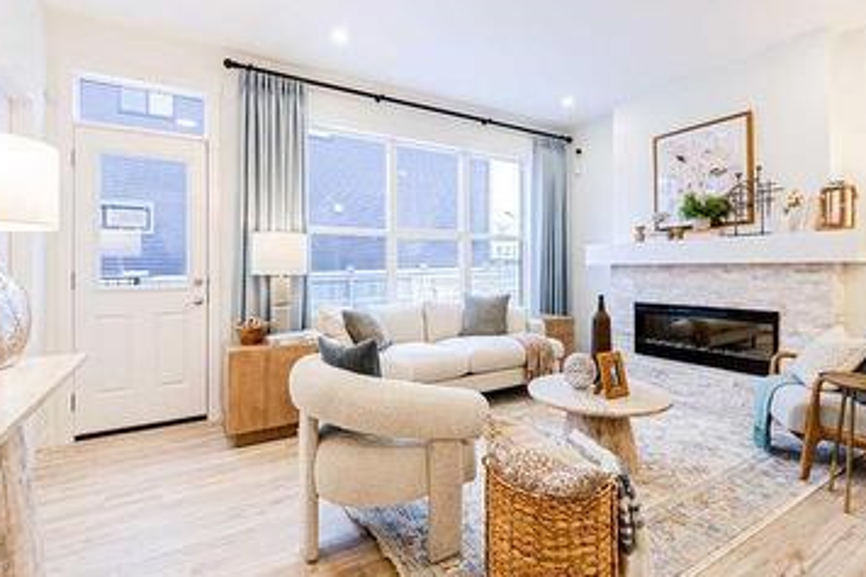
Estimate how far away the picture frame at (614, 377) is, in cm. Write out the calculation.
Edges: (609, 350), (614, 399)
Physical size ~ 24.7 cm
Size in pixels = sqrt((614 - 609)**2 + (399 - 350)**2) = 49 px
Focal length ~ 480 px
Depth = focal length * physical size / size in pixels = 480 * 24.7 / 49 = 242.0 cm
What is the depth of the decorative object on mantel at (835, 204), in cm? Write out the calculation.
Edges: (838, 179), (837, 230)
Physical size ~ 35.1 cm
Size in pixels = sqrt((838 - 837)**2 + (230 - 179)**2) = 51 px
Depth = focal length * physical size / size in pixels = 480 * 35.1 / 51 = 330.4 cm
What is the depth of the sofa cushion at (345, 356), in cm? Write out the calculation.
Edges: (318, 353), (380, 357)
Physical size ~ 24.8 cm
Size in pixels = sqrt((380 - 318)**2 + (357 - 353)**2) = 62 px
Depth = focal length * physical size / size in pixels = 480 * 24.8 / 62 = 192.0 cm
